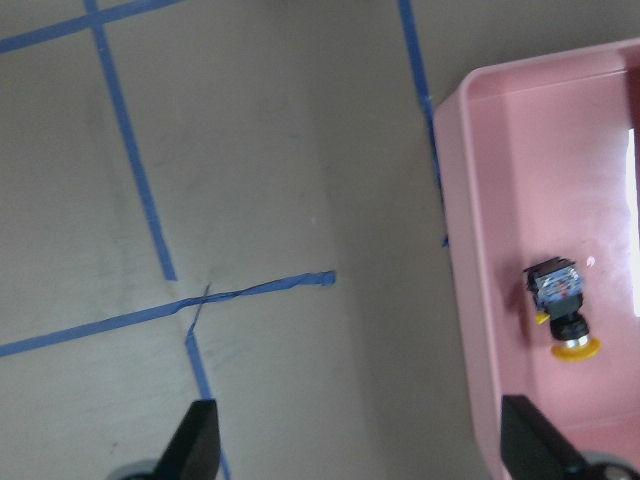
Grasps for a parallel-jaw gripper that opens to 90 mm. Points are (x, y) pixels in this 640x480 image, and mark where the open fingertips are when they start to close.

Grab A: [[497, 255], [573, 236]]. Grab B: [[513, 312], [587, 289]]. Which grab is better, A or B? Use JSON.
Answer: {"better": "B", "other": "misses"}

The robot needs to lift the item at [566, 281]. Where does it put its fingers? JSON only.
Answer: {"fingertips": [[514, 321], [592, 306]]}

